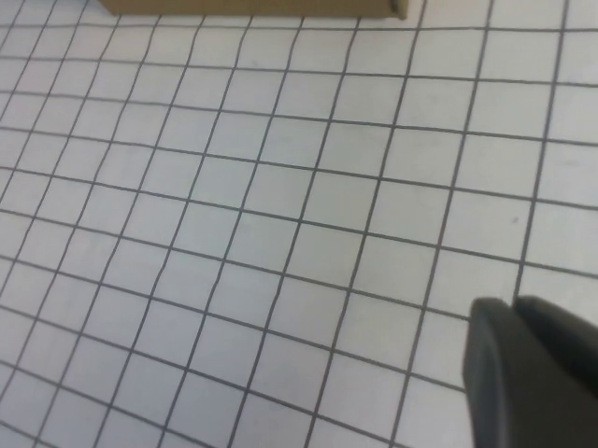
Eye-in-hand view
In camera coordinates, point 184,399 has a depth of 37.8 cm.
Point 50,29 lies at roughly 58.5 cm from the camera.
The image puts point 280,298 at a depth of 37.7 cm.
